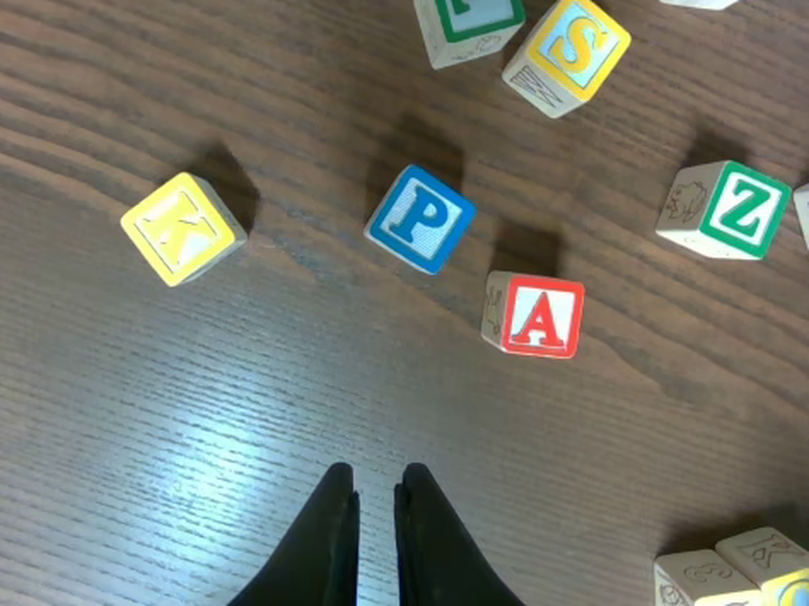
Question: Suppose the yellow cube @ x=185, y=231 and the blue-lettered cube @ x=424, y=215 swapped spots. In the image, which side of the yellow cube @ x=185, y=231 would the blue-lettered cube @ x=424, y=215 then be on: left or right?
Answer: Left.

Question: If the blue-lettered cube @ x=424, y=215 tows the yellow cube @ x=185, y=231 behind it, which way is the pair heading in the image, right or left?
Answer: Right.

